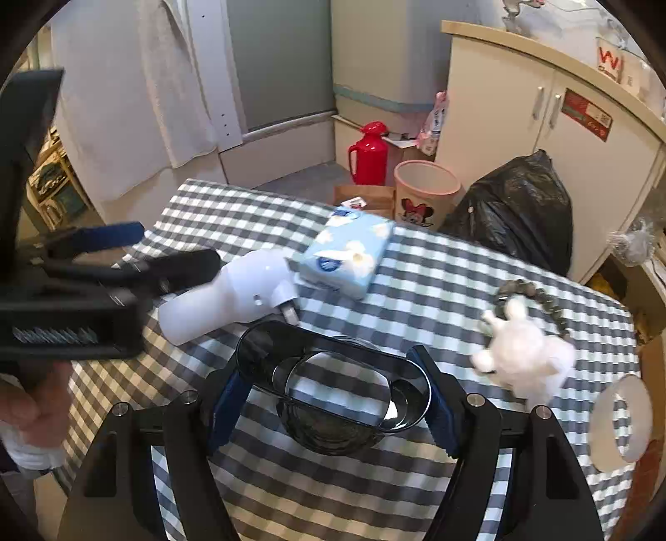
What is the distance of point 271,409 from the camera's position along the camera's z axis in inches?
5.39

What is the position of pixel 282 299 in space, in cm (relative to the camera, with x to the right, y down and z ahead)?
(-3.0, 1.2, 15.5)

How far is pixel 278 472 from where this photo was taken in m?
0.113

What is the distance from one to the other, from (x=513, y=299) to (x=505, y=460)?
112mm

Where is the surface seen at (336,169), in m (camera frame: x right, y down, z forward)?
(0.018, -0.574, 1.263)

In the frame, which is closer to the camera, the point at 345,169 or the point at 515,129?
the point at 515,129

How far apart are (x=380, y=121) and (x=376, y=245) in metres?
0.797

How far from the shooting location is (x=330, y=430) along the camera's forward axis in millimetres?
98

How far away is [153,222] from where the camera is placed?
3.202 ft

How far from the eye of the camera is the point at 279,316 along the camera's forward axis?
0.536 ft

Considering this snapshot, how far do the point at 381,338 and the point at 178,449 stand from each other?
13.9cm

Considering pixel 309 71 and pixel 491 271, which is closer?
pixel 491 271

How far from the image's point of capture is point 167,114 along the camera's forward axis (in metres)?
0.656

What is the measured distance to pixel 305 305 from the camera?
0.184 metres

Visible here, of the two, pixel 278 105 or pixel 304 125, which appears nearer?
pixel 278 105

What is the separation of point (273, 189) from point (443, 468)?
4.139 ft

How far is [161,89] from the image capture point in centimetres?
57.1
